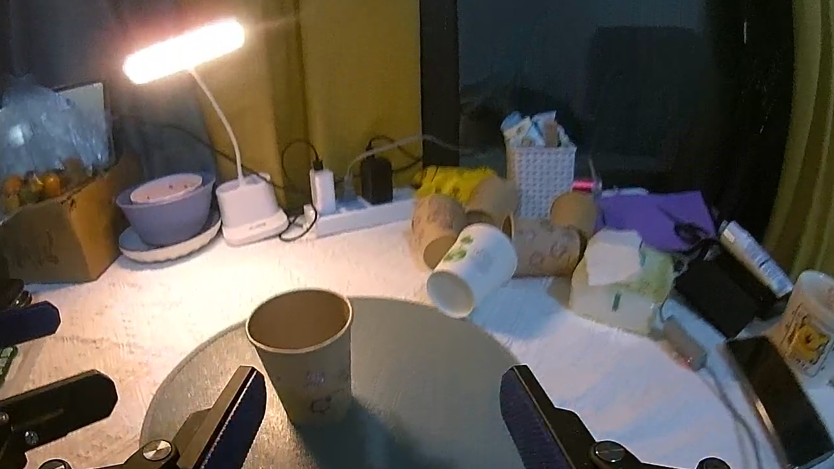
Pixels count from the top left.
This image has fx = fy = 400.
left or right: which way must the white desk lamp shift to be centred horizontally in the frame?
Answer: Right
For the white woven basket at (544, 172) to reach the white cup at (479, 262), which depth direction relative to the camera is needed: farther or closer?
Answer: Closer
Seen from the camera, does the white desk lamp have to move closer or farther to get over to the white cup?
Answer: Closer
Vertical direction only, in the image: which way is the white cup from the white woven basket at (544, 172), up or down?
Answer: Down
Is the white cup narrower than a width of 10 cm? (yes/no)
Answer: Yes
